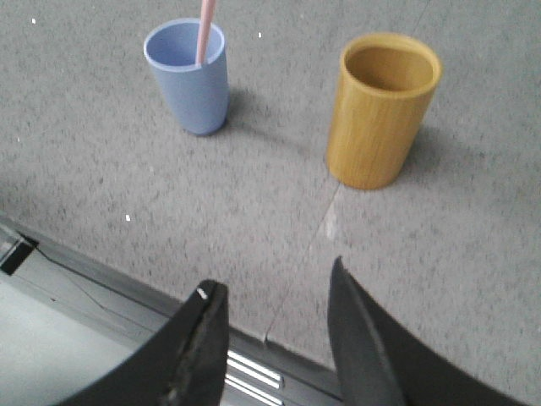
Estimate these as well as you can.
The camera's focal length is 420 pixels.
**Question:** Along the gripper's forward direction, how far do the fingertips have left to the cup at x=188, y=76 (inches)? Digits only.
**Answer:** 11.9

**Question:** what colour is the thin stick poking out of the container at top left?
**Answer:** pink

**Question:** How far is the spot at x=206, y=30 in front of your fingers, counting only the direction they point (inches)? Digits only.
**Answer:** 10.6

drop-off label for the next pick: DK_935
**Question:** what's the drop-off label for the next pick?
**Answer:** DK_935

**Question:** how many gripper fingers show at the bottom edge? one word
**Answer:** two

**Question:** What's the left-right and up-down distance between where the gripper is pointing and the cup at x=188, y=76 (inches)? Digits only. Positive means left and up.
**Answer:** +3.1, +1.4

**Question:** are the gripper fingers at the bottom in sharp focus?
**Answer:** no, they're blurry

